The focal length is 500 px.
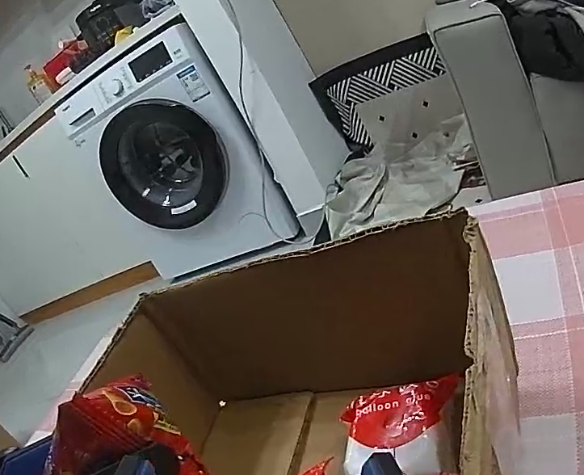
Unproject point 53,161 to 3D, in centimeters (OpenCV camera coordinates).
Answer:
(-112.3, -41.4, 218.8)

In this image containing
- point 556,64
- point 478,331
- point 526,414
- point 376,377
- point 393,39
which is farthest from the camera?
point 393,39

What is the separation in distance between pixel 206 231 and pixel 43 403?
1068 mm

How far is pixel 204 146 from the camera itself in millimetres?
1958

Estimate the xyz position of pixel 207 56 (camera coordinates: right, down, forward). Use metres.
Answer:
(-0.313, -0.726, 1.858)

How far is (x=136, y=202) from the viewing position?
2096 mm

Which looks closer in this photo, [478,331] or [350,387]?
[478,331]

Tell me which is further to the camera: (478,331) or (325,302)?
(325,302)

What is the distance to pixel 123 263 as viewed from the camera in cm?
243.5

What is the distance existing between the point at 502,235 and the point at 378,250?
0.231 m

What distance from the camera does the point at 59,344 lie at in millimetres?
2423

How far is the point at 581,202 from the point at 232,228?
6.002 feet

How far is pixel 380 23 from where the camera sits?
2238 mm

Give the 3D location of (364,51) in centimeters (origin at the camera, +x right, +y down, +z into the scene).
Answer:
(36.1, -93.3, 232.7)

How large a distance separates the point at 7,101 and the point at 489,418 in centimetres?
328.1

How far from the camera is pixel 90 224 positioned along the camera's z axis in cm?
235.2

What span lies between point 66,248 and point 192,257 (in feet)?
2.472

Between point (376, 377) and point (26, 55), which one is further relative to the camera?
point (26, 55)

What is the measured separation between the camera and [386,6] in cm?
218.6

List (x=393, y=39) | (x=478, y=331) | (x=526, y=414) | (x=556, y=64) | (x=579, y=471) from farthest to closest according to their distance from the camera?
(x=393, y=39) > (x=556, y=64) > (x=526, y=414) > (x=579, y=471) > (x=478, y=331)

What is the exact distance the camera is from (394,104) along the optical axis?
2.406 m

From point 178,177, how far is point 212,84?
0.477 m

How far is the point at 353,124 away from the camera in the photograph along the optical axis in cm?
248.8
